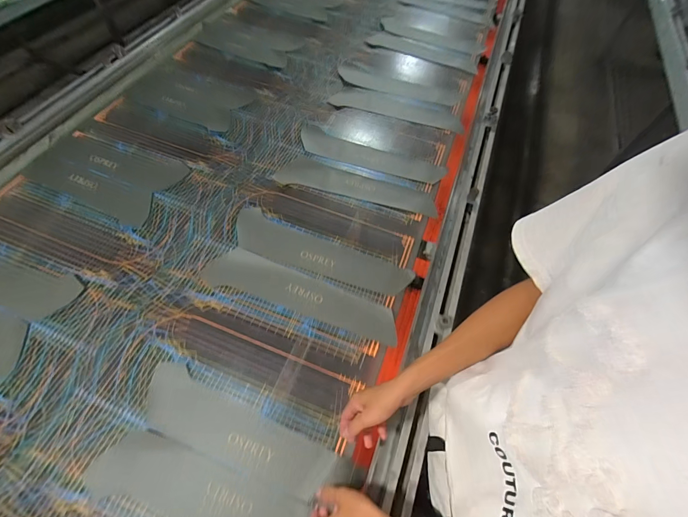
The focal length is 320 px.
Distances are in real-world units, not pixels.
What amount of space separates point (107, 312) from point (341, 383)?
0.52 meters

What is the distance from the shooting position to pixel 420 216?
34.72 inches

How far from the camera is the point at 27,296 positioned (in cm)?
69.9

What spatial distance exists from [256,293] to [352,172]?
45.9cm

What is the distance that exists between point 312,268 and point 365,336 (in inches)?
8.17

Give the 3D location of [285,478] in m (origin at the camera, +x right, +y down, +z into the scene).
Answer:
(-0.101, 0.386, 0.552)

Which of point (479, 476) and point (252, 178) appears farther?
point (252, 178)

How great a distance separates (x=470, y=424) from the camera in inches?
15.80

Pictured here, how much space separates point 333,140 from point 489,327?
0.76m

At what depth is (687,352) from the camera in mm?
190

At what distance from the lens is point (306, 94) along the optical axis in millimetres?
1136

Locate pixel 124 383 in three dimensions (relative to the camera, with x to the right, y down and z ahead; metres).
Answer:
(-0.423, 0.242, 0.618)

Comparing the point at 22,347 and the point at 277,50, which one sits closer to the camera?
the point at 22,347

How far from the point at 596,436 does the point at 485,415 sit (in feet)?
0.48

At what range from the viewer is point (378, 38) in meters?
1.48

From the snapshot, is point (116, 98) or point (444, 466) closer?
point (444, 466)

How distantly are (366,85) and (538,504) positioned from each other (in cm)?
126.4

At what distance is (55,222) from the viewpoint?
0.80 meters

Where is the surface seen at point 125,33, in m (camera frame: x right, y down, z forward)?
(-1.337, -1.373, 1.990)

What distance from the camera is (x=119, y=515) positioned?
1.701 feet

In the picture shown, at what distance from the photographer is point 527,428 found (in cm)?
29.9

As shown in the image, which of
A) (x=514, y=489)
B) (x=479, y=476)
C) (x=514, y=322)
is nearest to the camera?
(x=514, y=489)

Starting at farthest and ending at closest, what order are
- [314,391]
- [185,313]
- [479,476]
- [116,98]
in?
1. [116,98]
2. [185,313]
3. [314,391]
4. [479,476]
